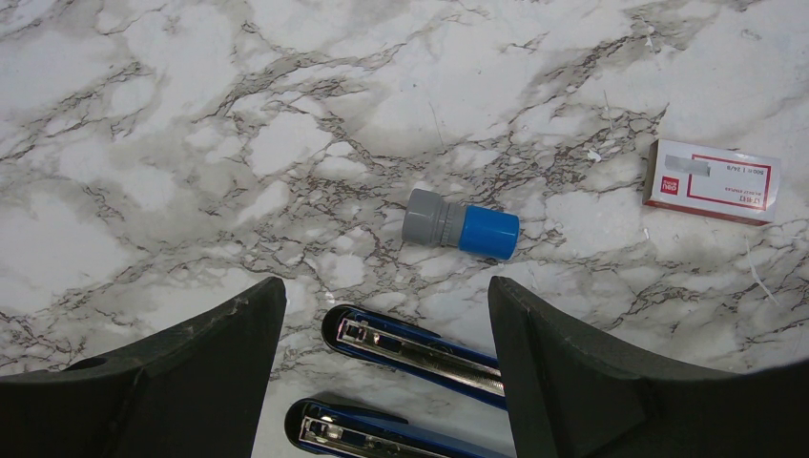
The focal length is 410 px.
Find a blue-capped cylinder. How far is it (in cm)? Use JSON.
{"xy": [479, 229], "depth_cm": 23.4}
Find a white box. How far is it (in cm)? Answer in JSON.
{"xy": [709, 181], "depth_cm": 24.0}
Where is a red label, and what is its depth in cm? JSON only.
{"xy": [670, 186], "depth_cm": 24.1}
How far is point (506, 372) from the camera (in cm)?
12.6
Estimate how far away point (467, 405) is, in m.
0.244
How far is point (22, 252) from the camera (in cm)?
28.7
